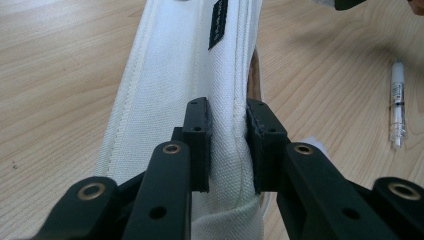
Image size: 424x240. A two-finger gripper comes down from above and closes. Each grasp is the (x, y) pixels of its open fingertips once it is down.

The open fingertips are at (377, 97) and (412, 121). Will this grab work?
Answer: Yes

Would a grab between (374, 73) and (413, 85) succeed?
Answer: Yes

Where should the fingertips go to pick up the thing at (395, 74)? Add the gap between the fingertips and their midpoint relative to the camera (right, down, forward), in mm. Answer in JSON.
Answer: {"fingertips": [[381, 90], [405, 102]], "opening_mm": 31, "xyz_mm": [212, -28, 251]}

